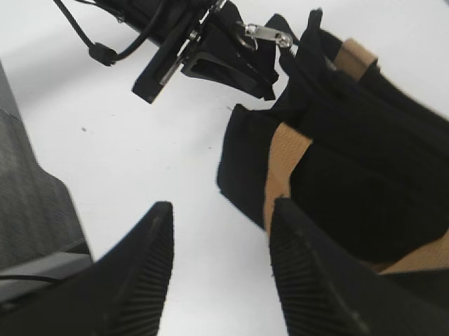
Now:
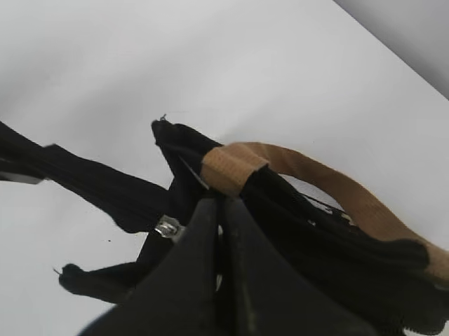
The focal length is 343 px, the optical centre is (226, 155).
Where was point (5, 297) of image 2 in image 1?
[127, 175]
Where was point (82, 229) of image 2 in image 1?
[194, 137]
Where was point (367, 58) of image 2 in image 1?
out of view
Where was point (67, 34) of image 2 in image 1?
out of view
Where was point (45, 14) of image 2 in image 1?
out of view
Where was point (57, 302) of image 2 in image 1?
[166, 186]
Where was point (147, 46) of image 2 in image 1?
[269, 10]
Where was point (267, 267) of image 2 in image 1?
on the gripper
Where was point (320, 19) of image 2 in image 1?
[421, 10]
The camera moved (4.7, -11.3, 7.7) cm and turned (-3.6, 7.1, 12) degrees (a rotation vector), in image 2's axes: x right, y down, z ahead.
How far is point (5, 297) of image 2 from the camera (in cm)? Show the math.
Match in image 1: (127, 175)
Lens distortion: small
Corrected for the turn = (127, 175) rotated by (3.6, -7.1, -12) degrees = (84, 179)
Disparity in y = 179 − 297 = -118 px
Pixels from centre = 179 − 155 = 24 px
Depth = (focal length × move down − pixels from centre × move ahead) ÷ disparity = (343 × (-11.3) − 24 × 7.7) ÷ (-118) = (-3875.9 − 184.8) ÷ (-118) = -4060.7 ÷ (-118) = 34.4 cm
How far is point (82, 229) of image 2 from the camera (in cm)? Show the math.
Match in image 1: (194, 137)
Lens distortion: small
Corrected for the turn = (194, 137) rotated by (3.6, -7.1, -12) degrees = (145, 127)
Disparity in y = 127 − 229 = -102 px
Pixels from centre = 127 − 155 = -28 px
Depth = (focal length × move down − pixels from centre × move ahead) ÷ disparity = (343 × (-11.3) − (-28) × 7.7) ÷ (-102) = (-3875.9 − (-215.6)) ÷ (-102) = -3660.3 ÷ (-102) = 35.9 cm
